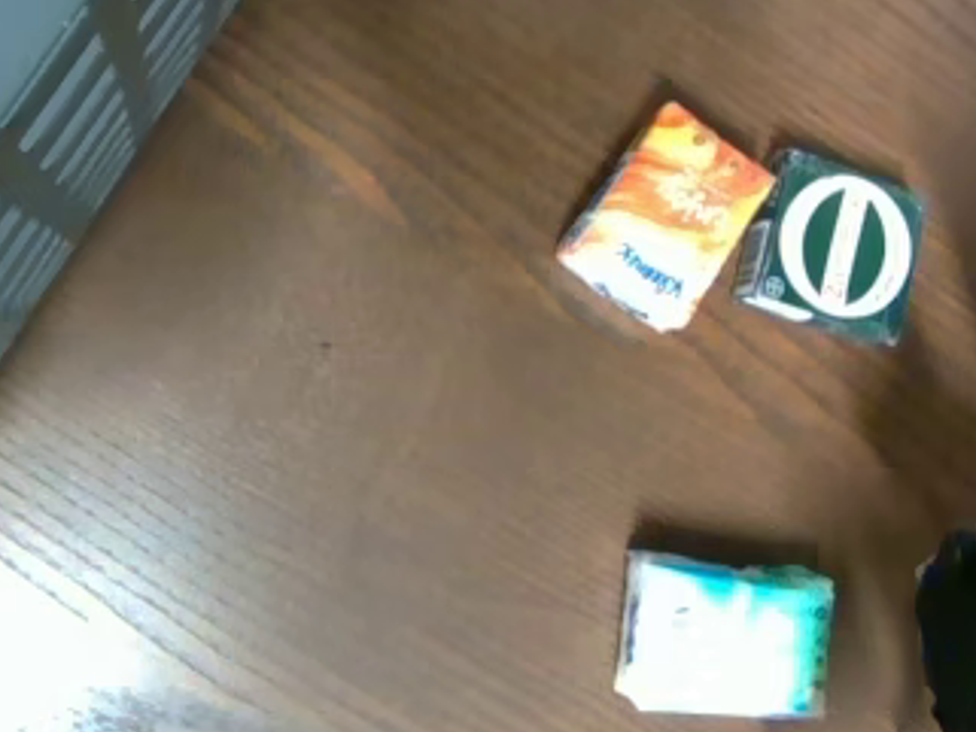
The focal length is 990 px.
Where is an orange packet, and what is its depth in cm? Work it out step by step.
Location: (655, 235)
Edges: (612, 298), (724, 142)
Size in the image = √((724 - 612)² + (298 - 142)²) = 192 px
Physical size ≈ 7.4 cm
Depth = focal length · physical size / size in the image = 990 · 7.4 / 192 = 38.2 cm
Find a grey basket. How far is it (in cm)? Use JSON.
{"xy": [47, 4], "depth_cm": 17.5}
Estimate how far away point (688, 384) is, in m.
0.396
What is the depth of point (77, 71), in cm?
20.2
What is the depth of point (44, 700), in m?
0.343
